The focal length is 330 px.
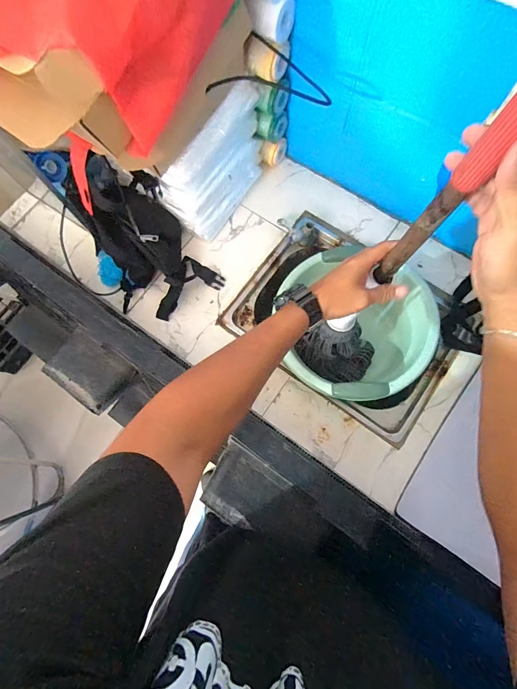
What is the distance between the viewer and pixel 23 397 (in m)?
1.573

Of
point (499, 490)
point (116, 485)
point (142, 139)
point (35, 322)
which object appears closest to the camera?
point (116, 485)

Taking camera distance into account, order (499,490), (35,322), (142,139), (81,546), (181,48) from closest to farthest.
1. (81,546)
2. (499,490)
3. (181,48)
4. (142,139)
5. (35,322)

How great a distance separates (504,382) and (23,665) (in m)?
0.409

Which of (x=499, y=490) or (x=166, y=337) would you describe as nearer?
(x=499, y=490)

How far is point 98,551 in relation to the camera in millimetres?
230

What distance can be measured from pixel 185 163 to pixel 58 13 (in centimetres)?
30.2

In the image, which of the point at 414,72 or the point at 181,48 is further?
the point at 414,72

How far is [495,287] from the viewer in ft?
0.928

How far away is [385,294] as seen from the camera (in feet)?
1.472

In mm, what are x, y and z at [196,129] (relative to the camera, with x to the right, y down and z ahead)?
(-115, -403, 611)

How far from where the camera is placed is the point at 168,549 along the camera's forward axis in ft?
0.855

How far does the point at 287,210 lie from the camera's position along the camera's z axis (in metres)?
0.836

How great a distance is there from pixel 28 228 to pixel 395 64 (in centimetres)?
91.0

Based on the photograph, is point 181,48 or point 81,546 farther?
point 181,48

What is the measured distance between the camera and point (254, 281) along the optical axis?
0.795m

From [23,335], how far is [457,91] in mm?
1316

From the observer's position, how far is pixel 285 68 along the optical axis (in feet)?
2.107

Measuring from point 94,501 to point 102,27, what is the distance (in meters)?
0.482

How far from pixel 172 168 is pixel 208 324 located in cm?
32.3

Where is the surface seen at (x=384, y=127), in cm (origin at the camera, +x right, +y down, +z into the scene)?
(27.3, -46.8, 70.6)

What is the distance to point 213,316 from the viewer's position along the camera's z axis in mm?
769

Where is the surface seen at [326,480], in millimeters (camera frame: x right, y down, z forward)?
(116, 232, 558)
